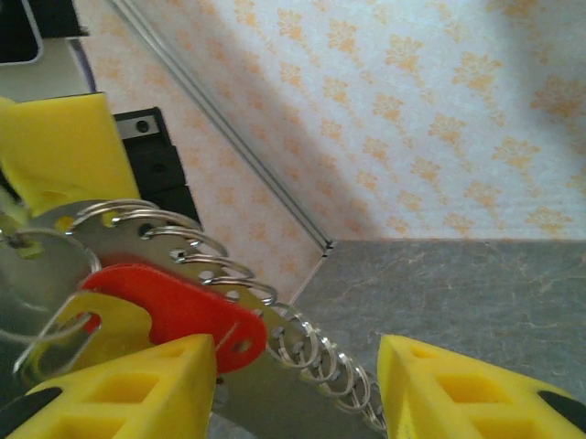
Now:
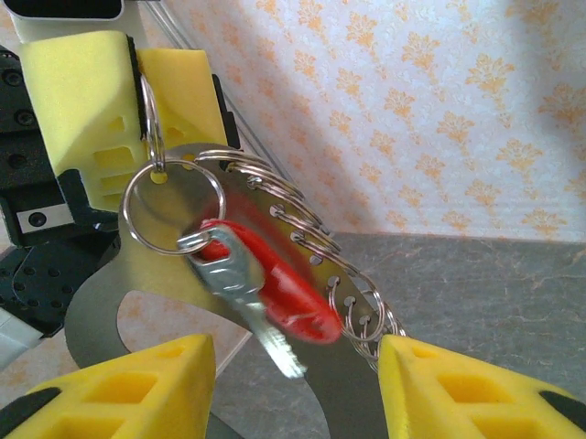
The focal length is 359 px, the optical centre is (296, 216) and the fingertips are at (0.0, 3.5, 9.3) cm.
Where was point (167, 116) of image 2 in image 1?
[32, 182]
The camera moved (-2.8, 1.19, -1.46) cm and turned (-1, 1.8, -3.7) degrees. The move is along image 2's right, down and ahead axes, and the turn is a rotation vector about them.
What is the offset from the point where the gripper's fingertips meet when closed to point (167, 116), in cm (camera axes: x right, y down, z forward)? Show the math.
In image 1: (32, 182)
Lens distortion: small
Without the rotation = (32, 182) rotated by (1, -1.8, 3.7) degrees = (17, 157)
Parallax in x = 17 - 167 = -150 px
Pixels from centre = 17 - 296 = -279 px
Depth = (focal length * move right - pixels from centre * move ahead) / parallax = (359 * (-2.8) - (-279) * (-1.46)) / (-150) = (-1005.2 - 407.34) / (-150) = -1412.54 / (-150) = 9.4 cm
Right of the camera = (x - centre x) * depth / focal length = (167 - 296) * 9.4 / 359 = -3.4 cm
Down from the camera = (y - centre y) * depth / focal length = (116 - 216) * 9.4 / 359 = -2.6 cm
From the fingertips = (right, down, depth) - fingertips = (-3.4, -2.6, 9.4) - (0.0, 3.5, 9.3) = (-3.4, -6.1, 0.1) cm
Between the fingers? no
